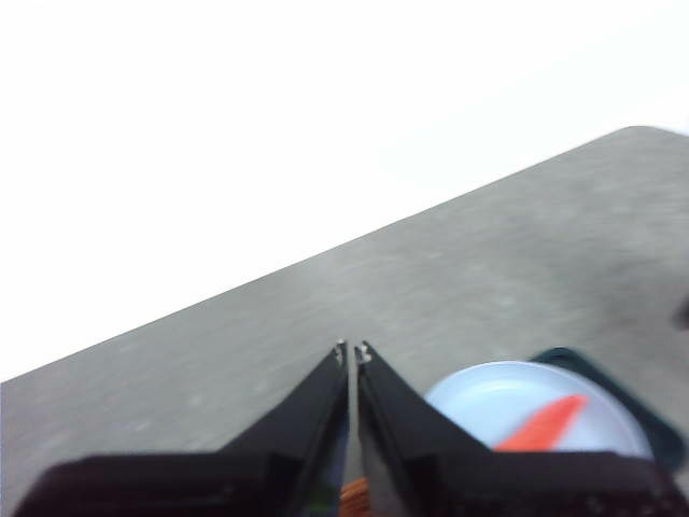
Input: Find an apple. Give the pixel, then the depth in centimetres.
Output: Apple not found.
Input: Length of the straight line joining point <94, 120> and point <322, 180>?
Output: 31.5 cm.
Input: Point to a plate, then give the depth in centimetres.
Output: <484, 393>, 52.5 cm
